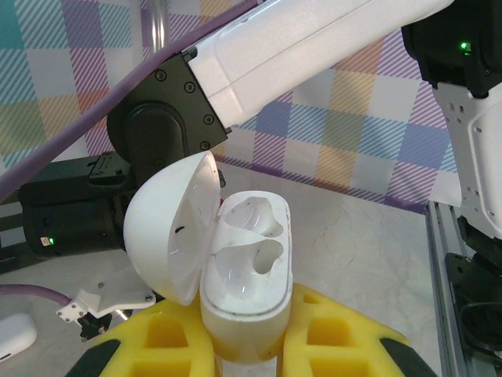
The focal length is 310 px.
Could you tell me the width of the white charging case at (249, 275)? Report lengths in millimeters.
42 mm
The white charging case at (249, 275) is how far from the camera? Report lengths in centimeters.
6.8 cm
